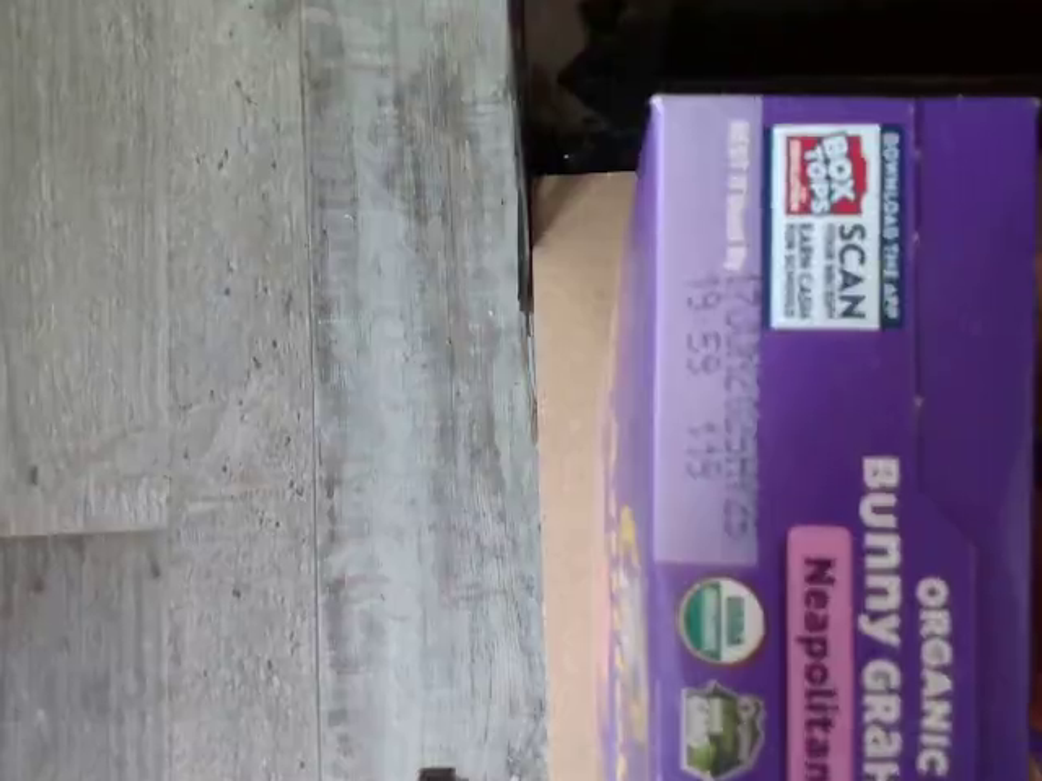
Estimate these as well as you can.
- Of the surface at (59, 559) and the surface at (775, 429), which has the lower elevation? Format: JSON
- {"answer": "surface at (59, 559)"}
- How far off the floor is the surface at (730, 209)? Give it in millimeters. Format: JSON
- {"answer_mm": 274}
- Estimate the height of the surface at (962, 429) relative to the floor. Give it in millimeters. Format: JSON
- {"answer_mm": 275}
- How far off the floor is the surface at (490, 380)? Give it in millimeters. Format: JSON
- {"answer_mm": 0}
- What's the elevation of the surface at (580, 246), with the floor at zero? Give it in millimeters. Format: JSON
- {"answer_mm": 74}
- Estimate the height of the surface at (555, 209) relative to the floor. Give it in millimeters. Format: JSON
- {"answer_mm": 74}
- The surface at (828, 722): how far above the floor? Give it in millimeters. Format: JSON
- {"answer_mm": 275}
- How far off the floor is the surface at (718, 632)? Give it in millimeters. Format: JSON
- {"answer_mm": 274}
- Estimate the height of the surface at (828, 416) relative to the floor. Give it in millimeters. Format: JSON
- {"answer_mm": 275}
